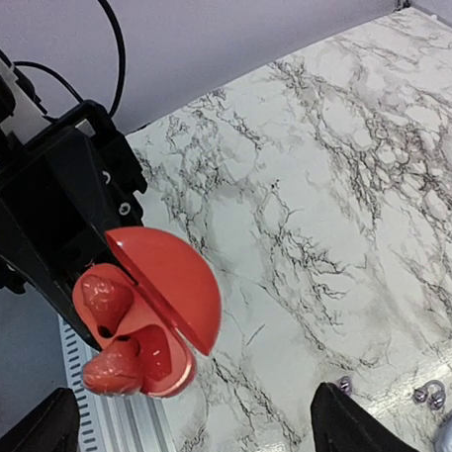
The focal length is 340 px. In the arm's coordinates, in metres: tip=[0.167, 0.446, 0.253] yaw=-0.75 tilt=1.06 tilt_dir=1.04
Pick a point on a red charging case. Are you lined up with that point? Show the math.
Red charging case: at (140, 320)
Spot straight below the gripper: (290, 417)
Offset right in the image ≈ -0.011 m
Offset up in the image ≈ 0.025 m
Image right, in the arm's axes = (cos(yaw), sin(yaw)) = (cos(-0.75), sin(-0.75)) = (0.732, -0.682)
Image up, in the arm's axes = (-sin(yaw), cos(yaw)) = (0.682, 0.732)
Move = offset right * image right + offset up * image up = -0.011 * (0.732, -0.682) + 0.025 * (0.682, 0.732) = (0.009, 0.026) m
Target = tip + move = (0.167, 0.446) + (0.009, 0.026) = (0.176, 0.472) m
Length of the move = sqrt(0.009^2 + 0.026^2) = 0.028 m
Lined up (within 0.02 m)? 0.028 >= 0.02, so no
